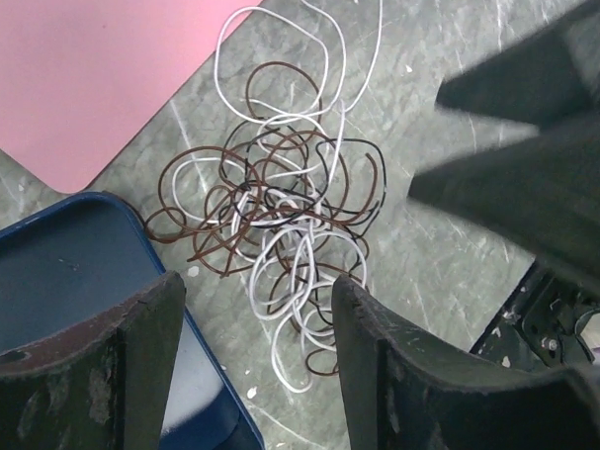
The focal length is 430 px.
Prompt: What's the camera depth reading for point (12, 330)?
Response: Close to 0.230m.

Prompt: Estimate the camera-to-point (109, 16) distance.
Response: Close to 0.244m.

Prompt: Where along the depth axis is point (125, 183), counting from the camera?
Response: Depth: 0.253m.

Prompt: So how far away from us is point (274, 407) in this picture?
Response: It's roughly 0.300m from the lens.

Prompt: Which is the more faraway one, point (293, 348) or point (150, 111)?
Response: Point (293, 348) is more distant.

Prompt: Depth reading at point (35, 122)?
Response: It's about 0.229m away.

